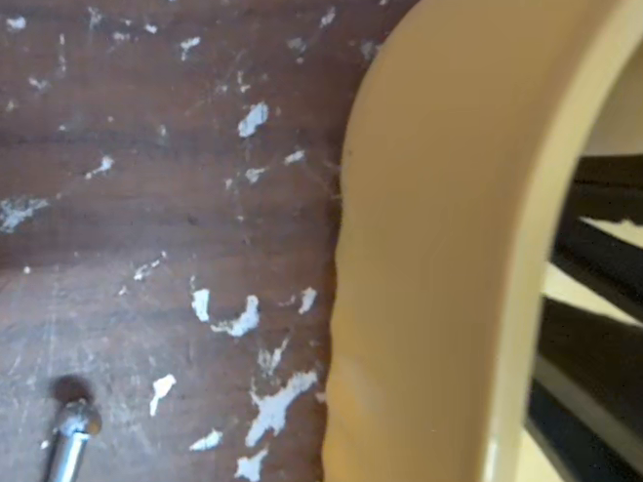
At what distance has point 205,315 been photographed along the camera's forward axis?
145 millimetres

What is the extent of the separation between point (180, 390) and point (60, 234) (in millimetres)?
45

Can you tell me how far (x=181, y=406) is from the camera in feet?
0.487

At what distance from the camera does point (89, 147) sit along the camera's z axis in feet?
0.395

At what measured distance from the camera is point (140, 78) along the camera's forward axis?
0.122 metres

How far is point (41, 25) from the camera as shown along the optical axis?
109 millimetres

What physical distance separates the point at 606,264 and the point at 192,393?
88mm

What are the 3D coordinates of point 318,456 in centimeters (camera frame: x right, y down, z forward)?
(-0.3, 5.0, 17.2)

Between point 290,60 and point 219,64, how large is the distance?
16 mm

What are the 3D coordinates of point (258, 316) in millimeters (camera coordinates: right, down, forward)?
(-15, 16, 151)

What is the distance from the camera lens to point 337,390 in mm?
148

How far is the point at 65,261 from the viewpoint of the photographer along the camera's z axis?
0.409 ft

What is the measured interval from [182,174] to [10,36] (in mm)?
42

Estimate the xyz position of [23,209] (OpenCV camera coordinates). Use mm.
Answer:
(-57, -6, 117)

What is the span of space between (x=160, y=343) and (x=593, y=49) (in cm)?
9.6

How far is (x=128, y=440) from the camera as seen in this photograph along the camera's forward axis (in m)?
0.144

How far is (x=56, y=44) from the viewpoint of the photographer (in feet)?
0.366
